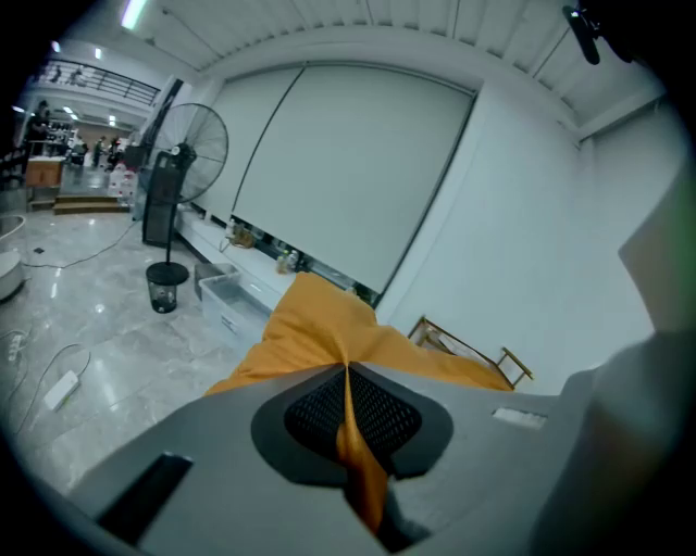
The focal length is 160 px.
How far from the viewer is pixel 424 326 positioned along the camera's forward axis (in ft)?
2.953

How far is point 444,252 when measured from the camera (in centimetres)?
92.0

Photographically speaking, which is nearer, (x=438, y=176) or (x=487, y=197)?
(x=487, y=197)

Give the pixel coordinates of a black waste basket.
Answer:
[163, 288]

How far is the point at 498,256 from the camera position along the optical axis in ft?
2.693

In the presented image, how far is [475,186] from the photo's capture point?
2.632 ft

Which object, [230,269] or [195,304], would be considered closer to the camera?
[195,304]

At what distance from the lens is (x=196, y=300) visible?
104.0cm

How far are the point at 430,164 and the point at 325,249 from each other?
1.014 metres

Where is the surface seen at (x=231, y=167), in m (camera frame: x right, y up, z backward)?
(-1.318, 1.271, -1.408)

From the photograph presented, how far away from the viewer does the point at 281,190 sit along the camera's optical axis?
1.297 meters

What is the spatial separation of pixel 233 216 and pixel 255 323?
3.861 ft

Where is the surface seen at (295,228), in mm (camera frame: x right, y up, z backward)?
(-443, 434, -1320)

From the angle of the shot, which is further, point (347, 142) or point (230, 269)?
point (230, 269)

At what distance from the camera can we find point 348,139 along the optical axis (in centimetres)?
107.2

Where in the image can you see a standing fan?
[187, 148]

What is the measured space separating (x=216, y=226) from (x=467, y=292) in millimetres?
2492

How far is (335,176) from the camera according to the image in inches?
45.49

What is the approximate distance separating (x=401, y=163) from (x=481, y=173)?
550 millimetres
